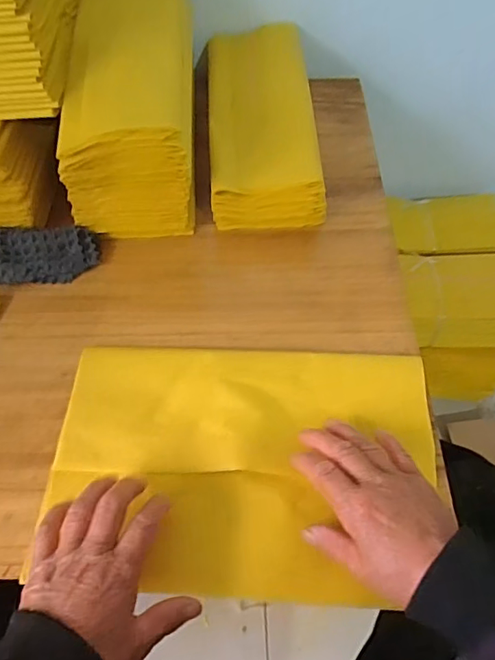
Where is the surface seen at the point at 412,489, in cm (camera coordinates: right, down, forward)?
(11.4, 11.0, 34.2)

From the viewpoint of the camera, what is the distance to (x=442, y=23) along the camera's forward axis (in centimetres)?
106.0

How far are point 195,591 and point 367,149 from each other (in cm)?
53.9

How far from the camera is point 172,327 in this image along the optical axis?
0.501 metres

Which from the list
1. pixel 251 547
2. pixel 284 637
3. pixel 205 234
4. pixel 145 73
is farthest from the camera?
pixel 284 637

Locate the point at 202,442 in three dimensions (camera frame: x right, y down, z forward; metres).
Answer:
(-0.038, 0.095, 0.419)

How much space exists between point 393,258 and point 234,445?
0.260m

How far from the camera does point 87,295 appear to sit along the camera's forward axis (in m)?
0.523

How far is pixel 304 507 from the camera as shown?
1.288ft

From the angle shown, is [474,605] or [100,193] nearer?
[474,605]

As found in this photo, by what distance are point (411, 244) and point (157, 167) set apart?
518mm

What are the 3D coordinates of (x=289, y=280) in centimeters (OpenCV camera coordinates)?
(4.4, -5.2, 52.3)

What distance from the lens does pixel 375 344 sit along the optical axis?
47.4 cm

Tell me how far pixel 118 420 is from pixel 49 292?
0.180m

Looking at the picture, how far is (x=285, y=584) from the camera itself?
36.7 centimetres

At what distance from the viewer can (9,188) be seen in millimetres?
507

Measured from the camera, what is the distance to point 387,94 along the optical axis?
3.845ft

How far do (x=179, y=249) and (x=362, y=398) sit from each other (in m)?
0.260

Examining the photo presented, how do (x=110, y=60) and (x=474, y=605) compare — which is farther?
(x=110, y=60)

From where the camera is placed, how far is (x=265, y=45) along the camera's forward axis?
643 millimetres

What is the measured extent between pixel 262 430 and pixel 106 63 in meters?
0.396

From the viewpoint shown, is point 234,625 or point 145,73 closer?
point 145,73

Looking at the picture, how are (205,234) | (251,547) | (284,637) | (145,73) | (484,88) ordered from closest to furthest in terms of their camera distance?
1. (251,547)
2. (145,73)
3. (205,234)
4. (284,637)
5. (484,88)
